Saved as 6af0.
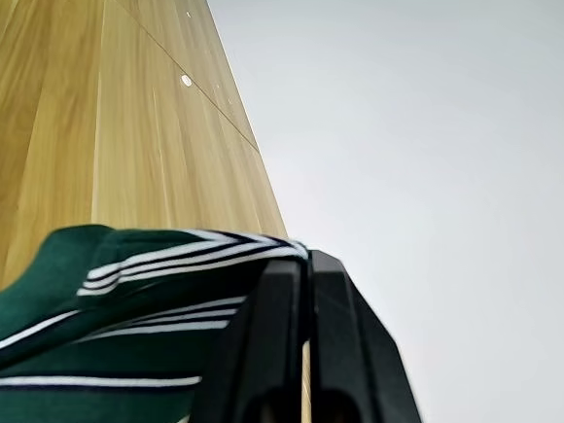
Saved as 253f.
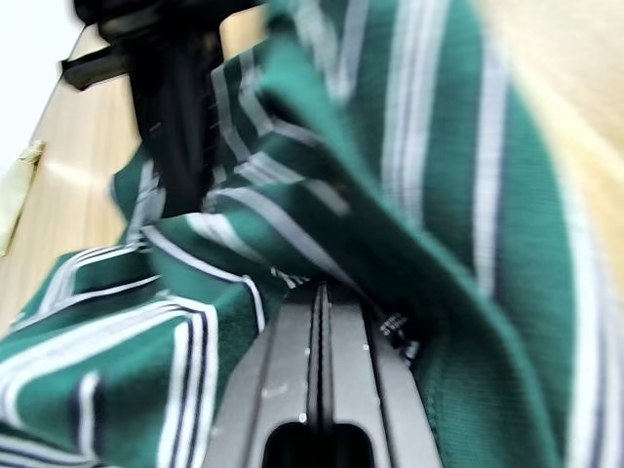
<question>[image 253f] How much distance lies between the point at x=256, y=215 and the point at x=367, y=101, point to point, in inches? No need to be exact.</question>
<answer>2 in.</answer>
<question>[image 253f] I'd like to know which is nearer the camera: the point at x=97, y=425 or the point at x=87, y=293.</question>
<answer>The point at x=97, y=425.</answer>
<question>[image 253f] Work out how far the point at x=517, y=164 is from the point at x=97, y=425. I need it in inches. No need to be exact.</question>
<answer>5 in.</answer>
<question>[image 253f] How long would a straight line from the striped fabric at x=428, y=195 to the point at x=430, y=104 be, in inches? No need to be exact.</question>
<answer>1 in.</answer>
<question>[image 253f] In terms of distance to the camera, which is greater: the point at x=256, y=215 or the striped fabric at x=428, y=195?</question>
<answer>The point at x=256, y=215.</answer>
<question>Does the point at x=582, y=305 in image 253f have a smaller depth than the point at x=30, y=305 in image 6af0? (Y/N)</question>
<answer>Y.</answer>
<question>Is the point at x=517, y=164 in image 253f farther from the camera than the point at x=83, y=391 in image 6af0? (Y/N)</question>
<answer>N.</answer>
